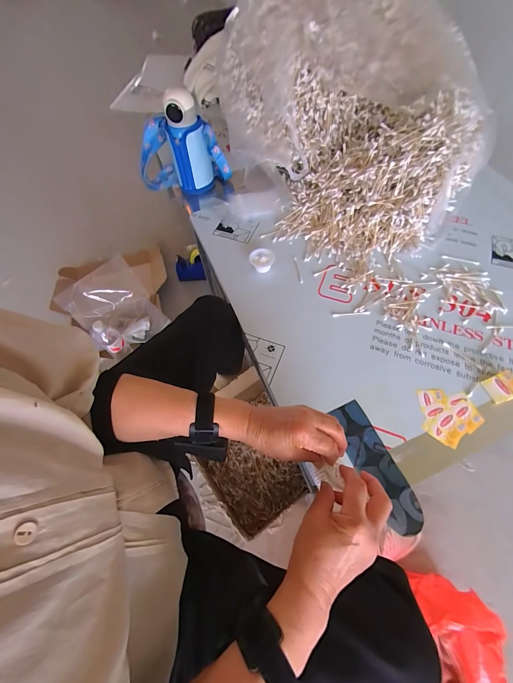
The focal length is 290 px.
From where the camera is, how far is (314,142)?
69.6 centimetres

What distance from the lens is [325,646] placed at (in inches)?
12.50

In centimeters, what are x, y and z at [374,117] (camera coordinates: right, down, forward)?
(27.5, -52.3, 68.2)

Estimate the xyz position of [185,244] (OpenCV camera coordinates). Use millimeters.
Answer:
(-321, -442, 1323)

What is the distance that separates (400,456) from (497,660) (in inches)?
19.43

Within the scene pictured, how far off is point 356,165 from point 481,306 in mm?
387

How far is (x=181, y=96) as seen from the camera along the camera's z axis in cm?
61.5

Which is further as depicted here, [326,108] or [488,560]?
[488,560]

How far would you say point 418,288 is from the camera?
59.2 cm

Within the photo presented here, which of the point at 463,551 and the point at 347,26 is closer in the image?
the point at 347,26

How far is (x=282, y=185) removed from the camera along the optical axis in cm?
74.8

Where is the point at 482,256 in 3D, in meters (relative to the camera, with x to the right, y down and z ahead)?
(0.483, -0.183, 0.625)

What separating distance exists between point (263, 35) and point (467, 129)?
17.90 inches

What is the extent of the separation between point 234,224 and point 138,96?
0.827 m

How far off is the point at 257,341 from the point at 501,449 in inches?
31.32

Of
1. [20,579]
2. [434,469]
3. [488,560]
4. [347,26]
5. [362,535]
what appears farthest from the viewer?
[488,560]

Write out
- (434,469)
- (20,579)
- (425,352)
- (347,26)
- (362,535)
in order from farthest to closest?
(347,26)
(425,352)
(434,469)
(362,535)
(20,579)

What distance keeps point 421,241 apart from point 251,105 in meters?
0.514

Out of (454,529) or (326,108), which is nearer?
(326,108)

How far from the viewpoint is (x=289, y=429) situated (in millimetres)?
342

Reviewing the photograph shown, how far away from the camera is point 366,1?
58.6 centimetres

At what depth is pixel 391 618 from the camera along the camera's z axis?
0.357 m

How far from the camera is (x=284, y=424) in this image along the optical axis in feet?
1.142
